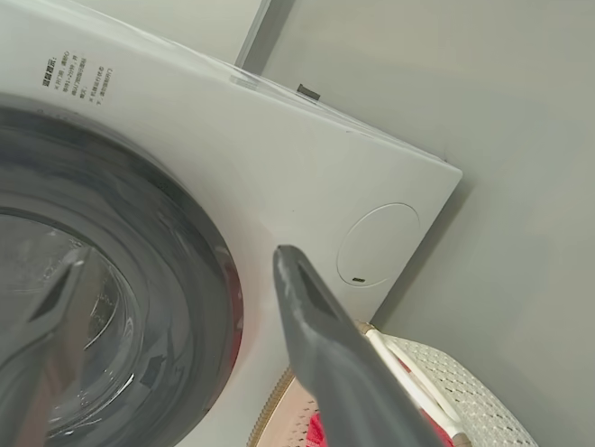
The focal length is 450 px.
closer one (the surface at 438,362, the basket seen at 489,422): the basket seen at 489,422
depth to the surface at 300,113: 17in
the surface at 11,192 depth from viewpoint: 13in
depth reading for the surface at 34,60: 12in
